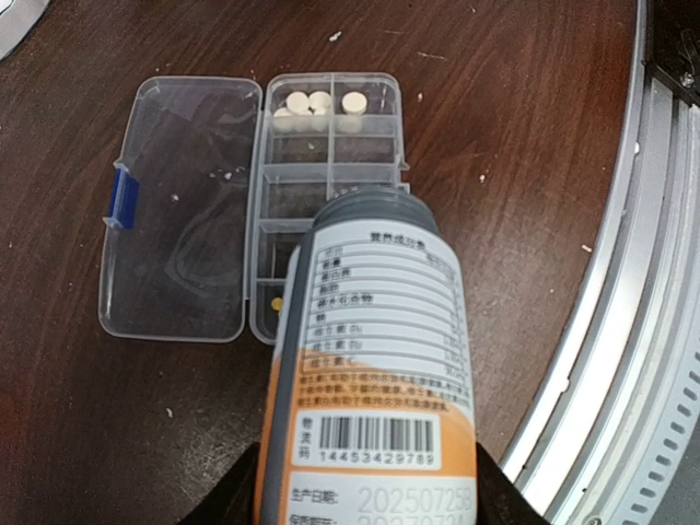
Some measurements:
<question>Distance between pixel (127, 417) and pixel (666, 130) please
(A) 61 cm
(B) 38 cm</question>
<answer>B</answer>
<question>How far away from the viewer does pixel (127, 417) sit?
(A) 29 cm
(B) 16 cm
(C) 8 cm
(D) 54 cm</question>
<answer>B</answer>
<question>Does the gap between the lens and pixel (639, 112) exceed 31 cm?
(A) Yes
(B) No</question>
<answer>B</answer>
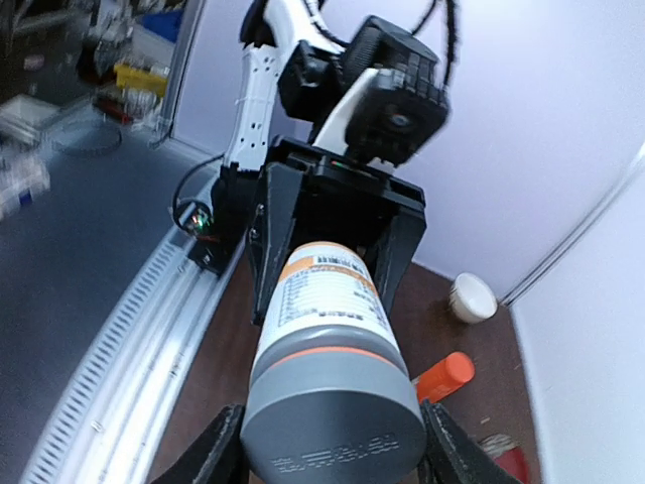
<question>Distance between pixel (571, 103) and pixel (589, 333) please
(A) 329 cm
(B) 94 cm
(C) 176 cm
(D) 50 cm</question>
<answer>D</answer>
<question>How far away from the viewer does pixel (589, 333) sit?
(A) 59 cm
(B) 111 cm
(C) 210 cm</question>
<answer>A</answer>
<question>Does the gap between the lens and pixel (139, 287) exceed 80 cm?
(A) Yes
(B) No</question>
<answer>B</answer>
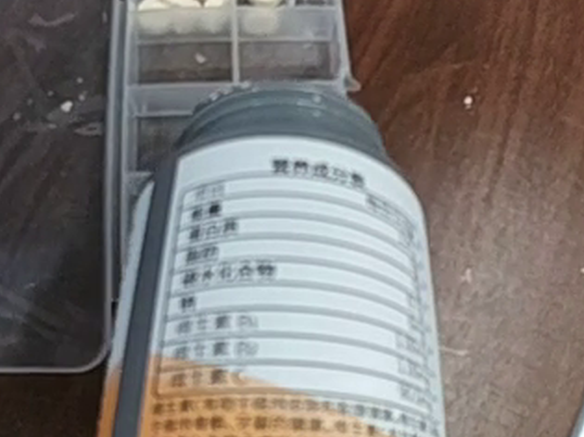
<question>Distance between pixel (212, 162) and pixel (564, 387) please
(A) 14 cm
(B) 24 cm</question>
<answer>A</answer>
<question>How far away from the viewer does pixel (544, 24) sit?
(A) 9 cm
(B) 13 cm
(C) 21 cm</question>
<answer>C</answer>
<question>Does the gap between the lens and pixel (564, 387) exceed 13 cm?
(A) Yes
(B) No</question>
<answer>A</answer>
